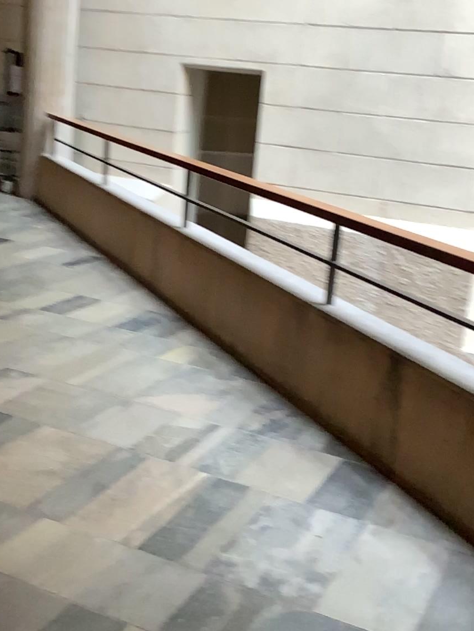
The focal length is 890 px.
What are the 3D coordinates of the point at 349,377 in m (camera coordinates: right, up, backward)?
(0.48, -0.26, -3.81)

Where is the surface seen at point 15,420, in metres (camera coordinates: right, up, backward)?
(-0.92, -0.43, -3.72)

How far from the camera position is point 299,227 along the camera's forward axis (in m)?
4.66

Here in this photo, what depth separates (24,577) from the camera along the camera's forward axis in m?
2.63

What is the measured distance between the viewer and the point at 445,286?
334 cm

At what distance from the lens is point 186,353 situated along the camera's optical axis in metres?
4.79

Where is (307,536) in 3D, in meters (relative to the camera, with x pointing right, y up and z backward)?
(0.23, -0.73, -3.03)

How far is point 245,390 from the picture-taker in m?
4.31

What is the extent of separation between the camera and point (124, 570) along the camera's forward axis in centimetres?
273

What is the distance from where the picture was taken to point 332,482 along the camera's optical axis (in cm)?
345

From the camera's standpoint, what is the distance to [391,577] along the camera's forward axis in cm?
284

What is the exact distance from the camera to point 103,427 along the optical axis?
12.2ft
